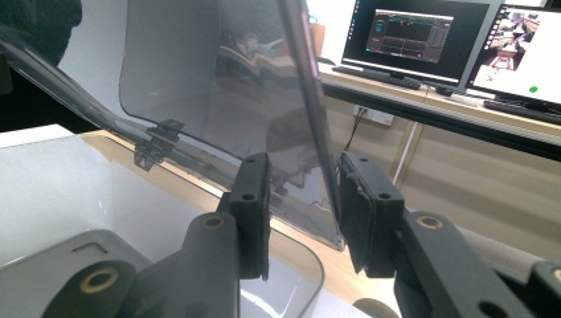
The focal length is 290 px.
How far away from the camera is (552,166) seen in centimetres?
101.2

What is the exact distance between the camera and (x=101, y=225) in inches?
11.00

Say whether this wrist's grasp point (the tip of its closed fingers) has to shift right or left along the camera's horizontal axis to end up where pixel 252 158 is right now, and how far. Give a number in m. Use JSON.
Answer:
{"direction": "left", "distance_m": 0.019}

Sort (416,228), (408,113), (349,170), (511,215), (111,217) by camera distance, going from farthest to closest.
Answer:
(511,215), (408,113), (111,217), (349,170), (416,228)

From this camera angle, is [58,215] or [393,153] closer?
[58,215]

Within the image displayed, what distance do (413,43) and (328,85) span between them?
734 mm

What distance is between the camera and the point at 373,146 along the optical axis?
1.30m

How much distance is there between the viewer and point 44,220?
240mm

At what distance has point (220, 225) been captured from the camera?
68 millimetres

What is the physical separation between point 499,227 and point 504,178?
214 millimetres

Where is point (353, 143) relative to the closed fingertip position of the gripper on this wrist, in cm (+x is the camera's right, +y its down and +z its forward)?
(33.3, -7.4, 121.8)

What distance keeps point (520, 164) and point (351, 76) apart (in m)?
0.76

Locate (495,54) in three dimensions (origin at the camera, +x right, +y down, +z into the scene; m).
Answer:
(0.941, -0.451, 1.246)

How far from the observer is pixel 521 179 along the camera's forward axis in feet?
3.51

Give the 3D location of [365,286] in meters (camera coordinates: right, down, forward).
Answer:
(0.089, 0.133, 0.297)

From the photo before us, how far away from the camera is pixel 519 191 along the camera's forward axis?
1.08 meters

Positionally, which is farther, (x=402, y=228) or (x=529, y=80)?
(x=529, y=80)

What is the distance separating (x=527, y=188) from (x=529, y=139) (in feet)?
1.52

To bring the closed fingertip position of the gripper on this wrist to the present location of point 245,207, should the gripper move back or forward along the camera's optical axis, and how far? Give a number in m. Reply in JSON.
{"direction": "back", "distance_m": 0.038}

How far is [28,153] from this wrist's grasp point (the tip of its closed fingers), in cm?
22.4

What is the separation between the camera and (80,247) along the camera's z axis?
25.5cm

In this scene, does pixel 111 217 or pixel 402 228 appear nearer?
pixel 402 228

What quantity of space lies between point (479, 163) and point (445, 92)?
0.38 metres

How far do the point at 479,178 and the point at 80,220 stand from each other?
1316 mm

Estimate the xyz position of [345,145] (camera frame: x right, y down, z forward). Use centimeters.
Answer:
(30.9, -6.2, 134.7)

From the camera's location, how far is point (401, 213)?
0.07 metres

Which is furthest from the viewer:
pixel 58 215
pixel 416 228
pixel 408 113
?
pixel 408 113
